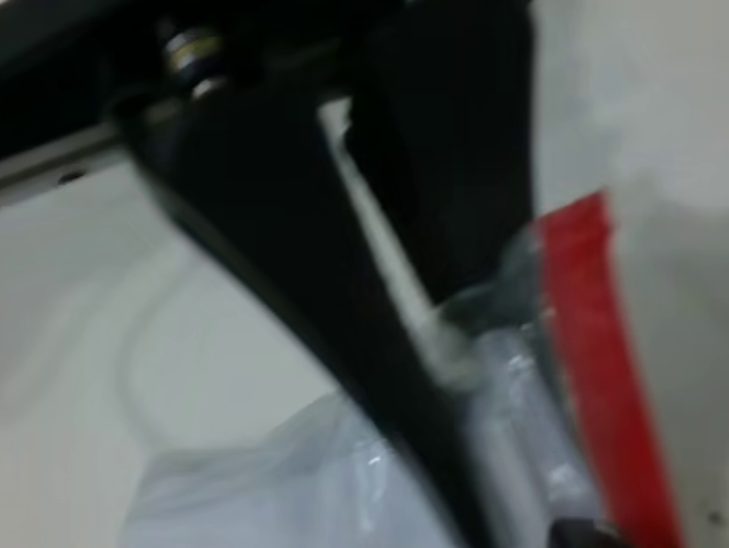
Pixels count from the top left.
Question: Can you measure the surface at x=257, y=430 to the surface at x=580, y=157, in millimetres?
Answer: 102 mm

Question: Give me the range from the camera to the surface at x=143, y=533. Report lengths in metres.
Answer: 0.26 m

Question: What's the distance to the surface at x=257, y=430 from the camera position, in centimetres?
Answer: 26 cm

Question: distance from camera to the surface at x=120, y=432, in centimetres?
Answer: 28 cm

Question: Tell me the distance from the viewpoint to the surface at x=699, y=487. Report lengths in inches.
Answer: 8 in

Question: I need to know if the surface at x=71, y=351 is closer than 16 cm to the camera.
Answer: no

